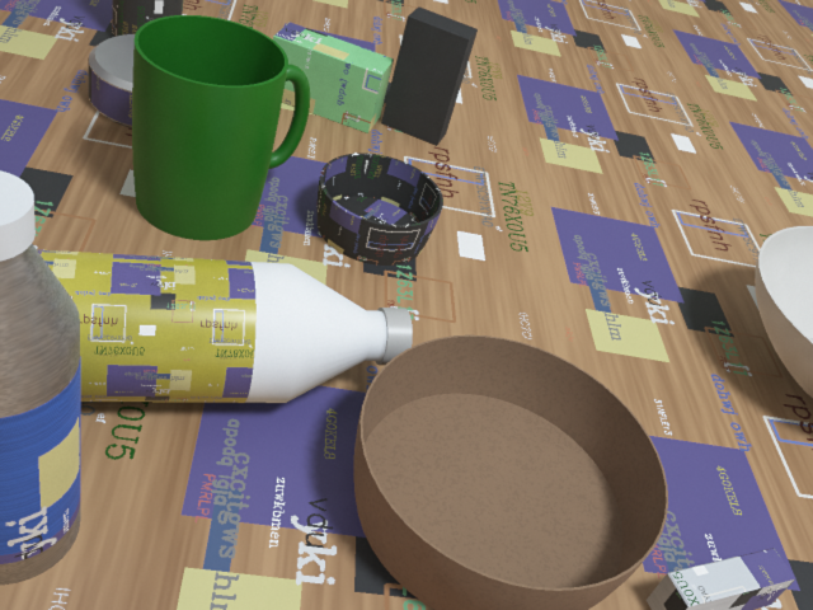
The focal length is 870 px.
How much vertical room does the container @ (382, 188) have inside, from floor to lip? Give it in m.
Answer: about 0.03 m
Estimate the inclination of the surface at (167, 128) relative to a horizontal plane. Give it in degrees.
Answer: about 89 deg
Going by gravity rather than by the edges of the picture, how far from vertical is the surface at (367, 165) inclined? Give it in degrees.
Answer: about 4 deg
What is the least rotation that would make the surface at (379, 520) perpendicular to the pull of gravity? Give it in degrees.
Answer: about 84 deg
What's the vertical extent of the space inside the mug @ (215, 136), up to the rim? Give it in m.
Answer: about 0.10 m
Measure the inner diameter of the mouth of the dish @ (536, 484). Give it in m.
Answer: about 0.14 m
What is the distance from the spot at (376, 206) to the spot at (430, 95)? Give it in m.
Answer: about 0.12 m
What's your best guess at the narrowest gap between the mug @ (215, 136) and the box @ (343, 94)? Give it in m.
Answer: about 0.10 m
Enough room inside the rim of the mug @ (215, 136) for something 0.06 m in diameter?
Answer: yep
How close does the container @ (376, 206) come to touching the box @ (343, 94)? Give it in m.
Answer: about 0.08 m
